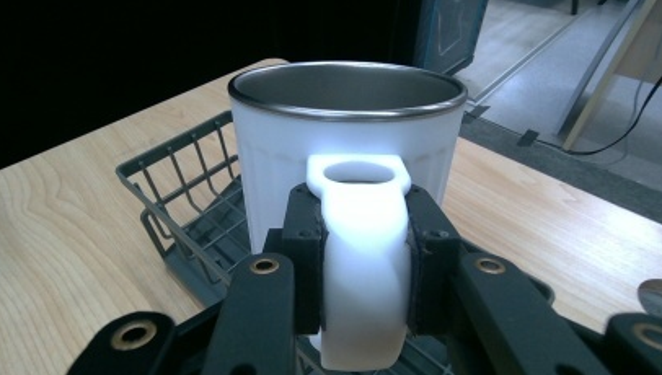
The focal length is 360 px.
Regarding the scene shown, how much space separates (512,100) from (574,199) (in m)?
1.557

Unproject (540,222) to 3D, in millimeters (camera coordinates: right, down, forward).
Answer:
(184, 31, 312)

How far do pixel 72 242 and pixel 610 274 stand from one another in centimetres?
44.3

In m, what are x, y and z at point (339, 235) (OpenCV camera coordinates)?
(0.002, 0.011, 0.079)

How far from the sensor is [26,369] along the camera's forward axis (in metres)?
0.230

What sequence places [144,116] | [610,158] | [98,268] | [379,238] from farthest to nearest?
[610,158] > [144,116] > [98,268] > [379,238]

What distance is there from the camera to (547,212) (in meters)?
0.320

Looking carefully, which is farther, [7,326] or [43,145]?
[43,145]

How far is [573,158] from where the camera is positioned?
1.370 metres

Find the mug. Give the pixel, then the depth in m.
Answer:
[346, 147], 0.103 m

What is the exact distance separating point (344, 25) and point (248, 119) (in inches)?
51.88

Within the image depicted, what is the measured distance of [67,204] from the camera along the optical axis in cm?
33.8

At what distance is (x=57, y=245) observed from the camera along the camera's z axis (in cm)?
30.1

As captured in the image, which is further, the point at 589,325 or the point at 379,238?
the point at 589,325

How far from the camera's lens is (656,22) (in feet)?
3.411

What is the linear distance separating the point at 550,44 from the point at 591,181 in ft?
4.124

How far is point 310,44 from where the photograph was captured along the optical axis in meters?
1.415

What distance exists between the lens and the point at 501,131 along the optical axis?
59.53 inches

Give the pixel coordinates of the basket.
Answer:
(181,196)
